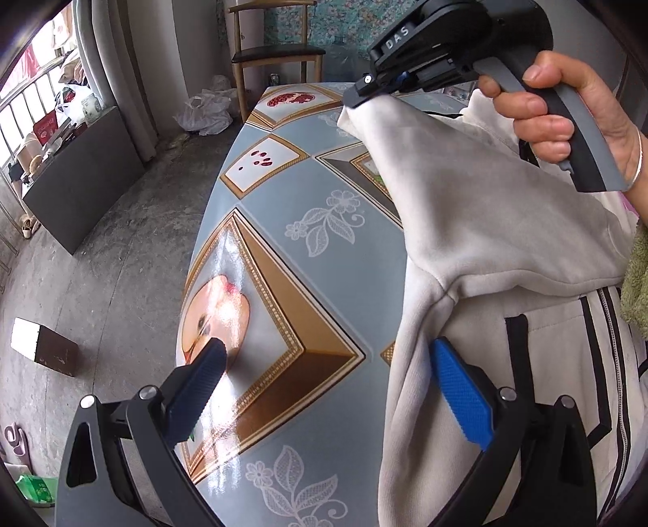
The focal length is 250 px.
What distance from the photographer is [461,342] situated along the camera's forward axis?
110 millimetres

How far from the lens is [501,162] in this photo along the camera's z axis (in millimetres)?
169

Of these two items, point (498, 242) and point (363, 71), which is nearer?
point (498, 242)

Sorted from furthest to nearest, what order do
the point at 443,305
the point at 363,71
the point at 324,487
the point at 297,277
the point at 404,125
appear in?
1. the point at 363,71
2. the point at 404,125
3. the point at 297,277
4. the point at 443,305
5. the point at 324,487

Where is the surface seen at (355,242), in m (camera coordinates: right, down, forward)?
(0.018, -0.018, 0.144)

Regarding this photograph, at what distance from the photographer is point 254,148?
209mm

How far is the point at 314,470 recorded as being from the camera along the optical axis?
83 millimetres

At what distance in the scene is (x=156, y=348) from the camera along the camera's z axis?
545 mm

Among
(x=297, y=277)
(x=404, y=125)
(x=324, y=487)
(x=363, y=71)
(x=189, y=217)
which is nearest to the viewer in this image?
(x=324, y=487)

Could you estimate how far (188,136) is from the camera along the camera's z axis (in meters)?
1.055

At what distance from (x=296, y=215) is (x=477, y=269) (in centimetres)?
11.2

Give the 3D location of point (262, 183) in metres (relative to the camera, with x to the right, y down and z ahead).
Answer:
(-0.046, -0.067, 0.175)

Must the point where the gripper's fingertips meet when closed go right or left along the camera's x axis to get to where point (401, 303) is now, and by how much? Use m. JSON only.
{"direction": "right", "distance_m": 0.041}

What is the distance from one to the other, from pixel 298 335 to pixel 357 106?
0.171 m

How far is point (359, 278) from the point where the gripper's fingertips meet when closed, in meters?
0.037

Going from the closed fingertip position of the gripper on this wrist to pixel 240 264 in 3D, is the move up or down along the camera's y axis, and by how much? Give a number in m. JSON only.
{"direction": "up", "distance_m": 0.039}

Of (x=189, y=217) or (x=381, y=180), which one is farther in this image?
(x=189, y=217)

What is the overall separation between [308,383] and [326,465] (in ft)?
0.131

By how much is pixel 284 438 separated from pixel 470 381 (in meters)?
0.080

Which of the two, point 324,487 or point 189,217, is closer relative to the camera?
point 324,487

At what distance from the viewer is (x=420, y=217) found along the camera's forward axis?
0.130 metres

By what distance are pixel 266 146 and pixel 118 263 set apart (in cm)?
83.0

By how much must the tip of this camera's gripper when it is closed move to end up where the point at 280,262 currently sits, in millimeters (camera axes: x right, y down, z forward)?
(-24, -41, 7)

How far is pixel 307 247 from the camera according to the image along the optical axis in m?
0.141

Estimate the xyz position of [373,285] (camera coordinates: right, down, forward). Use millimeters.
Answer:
(26, 7, 130)

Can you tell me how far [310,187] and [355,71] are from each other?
1.585 metres

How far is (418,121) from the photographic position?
0.155 meters
